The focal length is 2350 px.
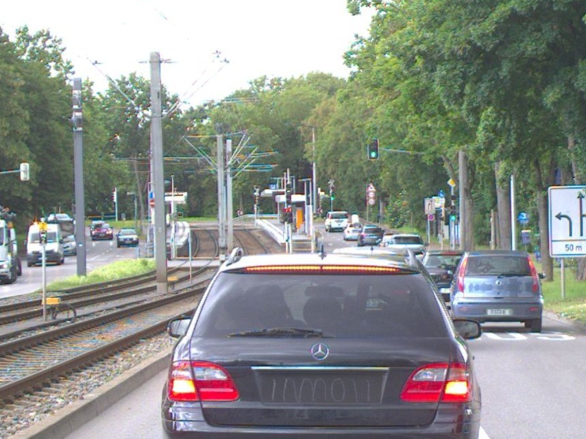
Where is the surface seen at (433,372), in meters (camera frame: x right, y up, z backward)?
(0.72, -0.78, -12.04)

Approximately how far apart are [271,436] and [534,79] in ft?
135

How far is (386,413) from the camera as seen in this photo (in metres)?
12.1

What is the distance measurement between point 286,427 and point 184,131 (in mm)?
61296

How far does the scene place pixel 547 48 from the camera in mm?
49800

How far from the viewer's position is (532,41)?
50.3 metres

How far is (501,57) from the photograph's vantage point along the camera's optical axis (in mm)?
53135

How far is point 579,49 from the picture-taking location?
175ft

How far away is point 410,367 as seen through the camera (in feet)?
39.5

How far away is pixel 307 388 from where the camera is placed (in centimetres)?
1222

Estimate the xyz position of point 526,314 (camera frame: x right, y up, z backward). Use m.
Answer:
(4.10, -1.66, -41.11)

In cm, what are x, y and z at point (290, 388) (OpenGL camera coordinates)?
(-1, -88, -1220)

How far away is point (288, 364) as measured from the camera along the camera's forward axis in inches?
479

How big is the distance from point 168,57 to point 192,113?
1.85 metres

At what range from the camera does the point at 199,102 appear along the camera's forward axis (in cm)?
7286
